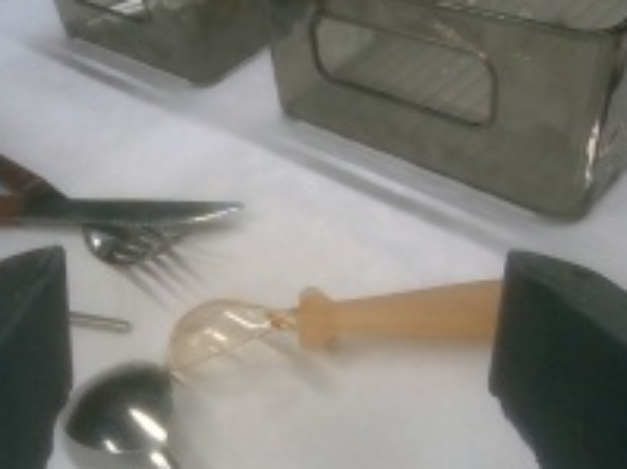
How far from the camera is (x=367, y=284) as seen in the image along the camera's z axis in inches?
9.97

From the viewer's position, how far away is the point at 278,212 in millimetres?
289

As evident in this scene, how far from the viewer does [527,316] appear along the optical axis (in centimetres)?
9.5

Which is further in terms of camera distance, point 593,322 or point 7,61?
point 7,61

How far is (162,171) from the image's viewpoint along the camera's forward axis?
32.0cm

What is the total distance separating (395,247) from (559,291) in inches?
6.97

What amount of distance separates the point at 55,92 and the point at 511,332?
35.7 cm

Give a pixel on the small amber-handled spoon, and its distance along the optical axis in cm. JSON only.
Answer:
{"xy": [341, 319], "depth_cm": 22.5}

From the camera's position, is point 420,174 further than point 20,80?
No

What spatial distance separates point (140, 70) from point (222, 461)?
0.861 feet

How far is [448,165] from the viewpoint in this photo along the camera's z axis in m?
0.285

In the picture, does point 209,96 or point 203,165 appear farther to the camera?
point 209,96

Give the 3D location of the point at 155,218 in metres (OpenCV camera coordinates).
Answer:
(-0.066, -0.007, 0.282)

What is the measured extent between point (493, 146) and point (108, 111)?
209 mm

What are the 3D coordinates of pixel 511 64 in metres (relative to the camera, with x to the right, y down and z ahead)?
(0.064, -0.055, 0.235)

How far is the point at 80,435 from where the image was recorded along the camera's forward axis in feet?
0.676

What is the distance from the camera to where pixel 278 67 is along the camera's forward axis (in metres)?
0.321

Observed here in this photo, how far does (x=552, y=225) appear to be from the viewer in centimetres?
26.5
